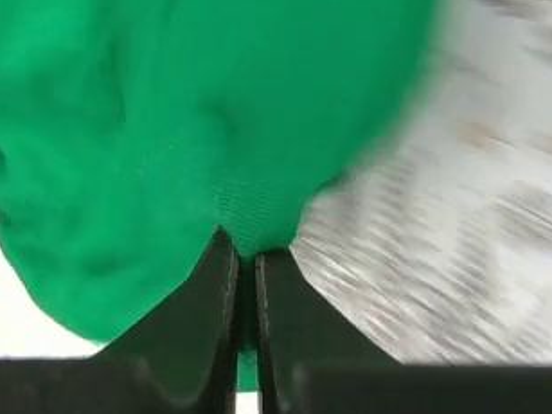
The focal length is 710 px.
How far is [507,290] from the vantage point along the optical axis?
264mm

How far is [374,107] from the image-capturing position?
0.19 meters

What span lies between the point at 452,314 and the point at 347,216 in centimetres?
5.4

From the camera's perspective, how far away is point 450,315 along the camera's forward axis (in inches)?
10.83

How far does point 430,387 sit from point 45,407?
18 mm

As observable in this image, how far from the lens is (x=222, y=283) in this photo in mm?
108

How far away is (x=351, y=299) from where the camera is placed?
0.29 metres

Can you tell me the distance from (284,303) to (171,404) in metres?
0.06

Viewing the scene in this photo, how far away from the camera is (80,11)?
266 mm

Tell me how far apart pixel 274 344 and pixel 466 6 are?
0.653 ft

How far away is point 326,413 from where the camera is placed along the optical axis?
0.111 ft

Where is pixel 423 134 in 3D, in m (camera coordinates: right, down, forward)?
(0.055, -0.028, 0.266)

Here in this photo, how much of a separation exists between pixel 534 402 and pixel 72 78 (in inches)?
10.64

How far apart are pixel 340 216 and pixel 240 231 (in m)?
0.15

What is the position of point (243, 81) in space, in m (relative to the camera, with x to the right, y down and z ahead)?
(-0.008, -0.032, 0.176)

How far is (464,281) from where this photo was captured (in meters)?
0.27

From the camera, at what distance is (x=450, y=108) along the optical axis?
260 millimetres

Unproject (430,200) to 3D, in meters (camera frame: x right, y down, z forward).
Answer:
(0.058, -0.003, 0.270)
